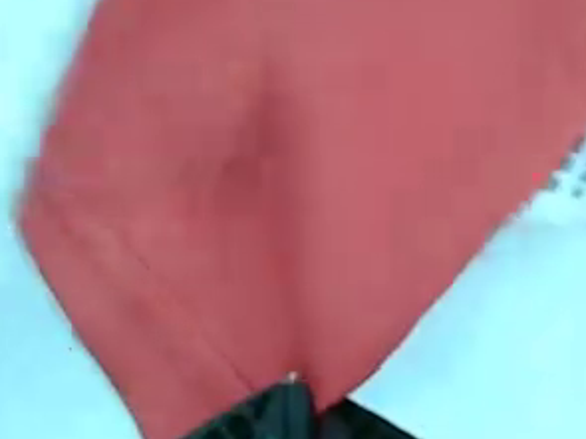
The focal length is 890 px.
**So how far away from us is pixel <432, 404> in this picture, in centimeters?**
22.1 cm

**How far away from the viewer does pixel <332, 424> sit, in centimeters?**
12.5 cm

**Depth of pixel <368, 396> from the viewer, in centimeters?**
22.4 cm

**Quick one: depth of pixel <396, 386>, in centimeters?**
22.2 cm

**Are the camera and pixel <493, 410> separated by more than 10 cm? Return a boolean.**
true

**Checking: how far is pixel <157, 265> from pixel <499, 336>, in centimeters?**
8.3 cm

